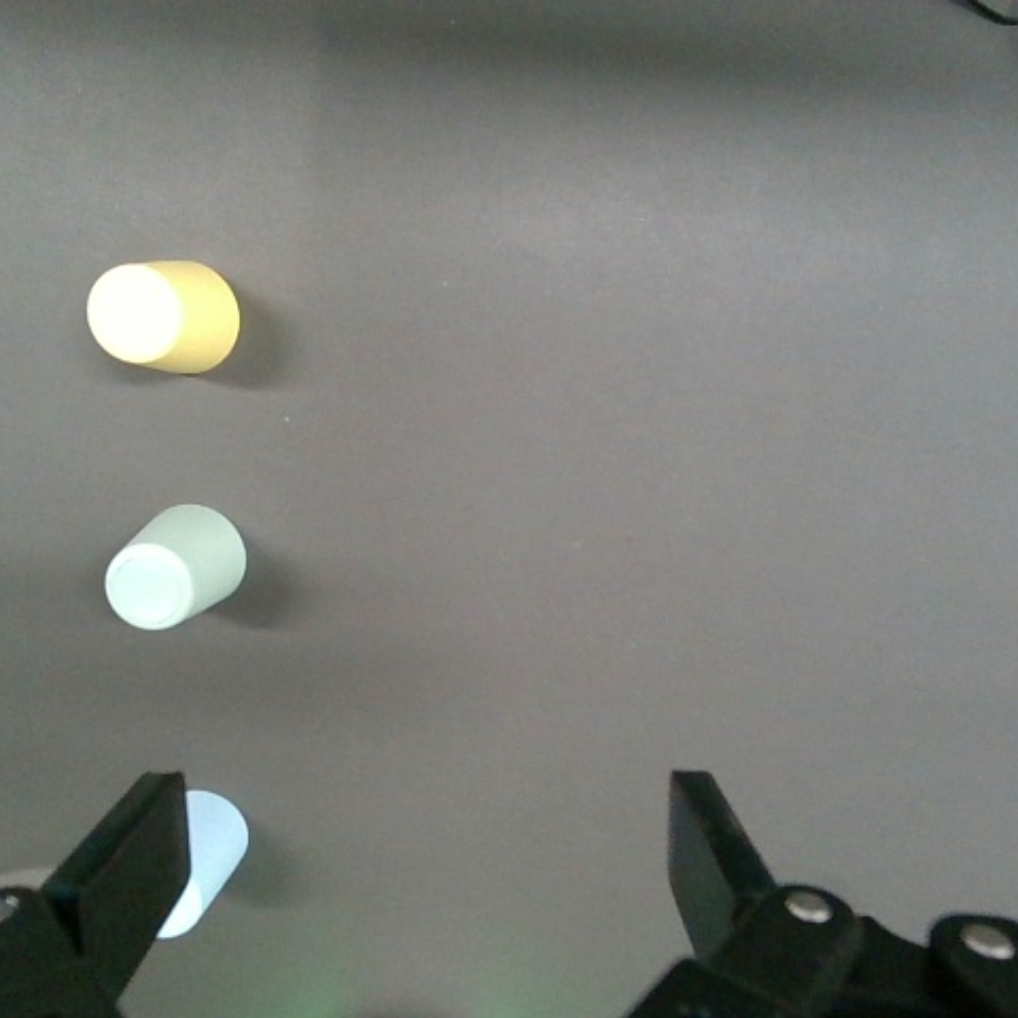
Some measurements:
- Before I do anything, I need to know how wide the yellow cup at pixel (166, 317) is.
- 6.5 cm
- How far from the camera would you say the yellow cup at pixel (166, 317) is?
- 47.4 cm
